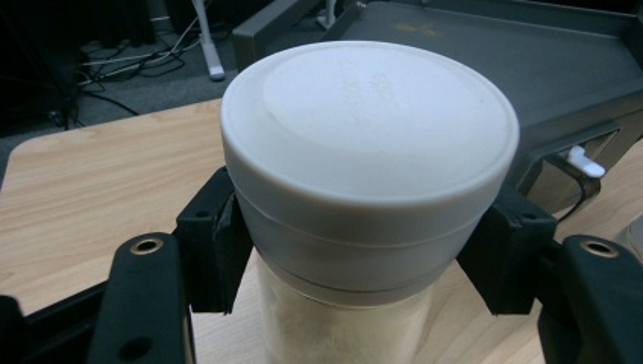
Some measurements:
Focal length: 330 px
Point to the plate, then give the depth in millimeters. Not in this picture.
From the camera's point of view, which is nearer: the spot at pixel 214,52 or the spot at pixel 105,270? spot at pixel 105,270
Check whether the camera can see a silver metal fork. No.
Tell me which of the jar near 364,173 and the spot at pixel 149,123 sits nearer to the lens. jar near 364,173
